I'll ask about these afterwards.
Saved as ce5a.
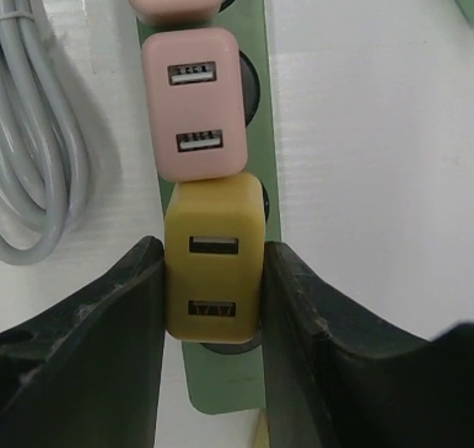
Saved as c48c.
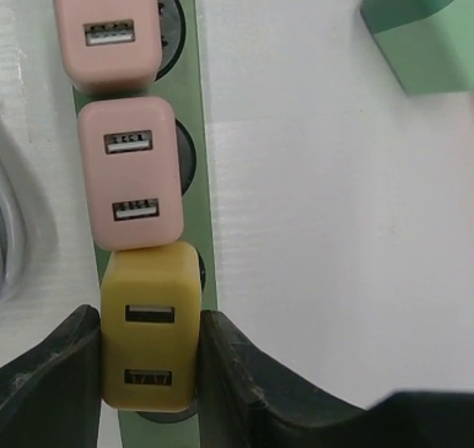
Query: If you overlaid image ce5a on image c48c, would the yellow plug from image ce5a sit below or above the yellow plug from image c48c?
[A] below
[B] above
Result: [B] above
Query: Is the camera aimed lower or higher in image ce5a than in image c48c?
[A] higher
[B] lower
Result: [B] lower
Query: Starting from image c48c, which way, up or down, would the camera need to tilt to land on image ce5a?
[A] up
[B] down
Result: [B] down
